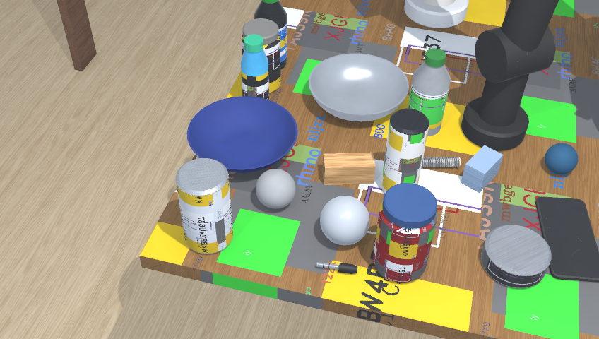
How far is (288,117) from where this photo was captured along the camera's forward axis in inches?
42.93

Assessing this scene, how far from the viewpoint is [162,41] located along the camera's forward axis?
2791mm

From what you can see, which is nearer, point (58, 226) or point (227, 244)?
point (227, 244)

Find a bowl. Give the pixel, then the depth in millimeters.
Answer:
[358,86], 1201 millimeters

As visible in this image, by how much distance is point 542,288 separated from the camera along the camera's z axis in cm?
91.2

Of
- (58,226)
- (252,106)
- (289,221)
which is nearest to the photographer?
(289,221)

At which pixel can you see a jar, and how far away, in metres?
[405, 232], 0.841 metres

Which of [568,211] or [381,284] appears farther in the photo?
[568,211]

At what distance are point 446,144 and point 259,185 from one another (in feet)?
1.051

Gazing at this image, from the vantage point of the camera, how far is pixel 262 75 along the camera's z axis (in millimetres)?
1099

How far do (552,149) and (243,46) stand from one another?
1.651 ft

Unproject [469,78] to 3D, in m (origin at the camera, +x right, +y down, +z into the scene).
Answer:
(0.297, -0.159, 1.228)

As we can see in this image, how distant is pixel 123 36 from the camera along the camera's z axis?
2.812 m

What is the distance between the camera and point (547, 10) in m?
0.929

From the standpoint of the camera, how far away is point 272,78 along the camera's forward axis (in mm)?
1165

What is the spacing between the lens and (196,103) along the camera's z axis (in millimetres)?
2519

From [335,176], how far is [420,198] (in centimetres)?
19.9

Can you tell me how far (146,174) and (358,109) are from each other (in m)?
1.254

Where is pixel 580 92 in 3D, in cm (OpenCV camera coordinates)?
(48.1, -13.1, 120.4)
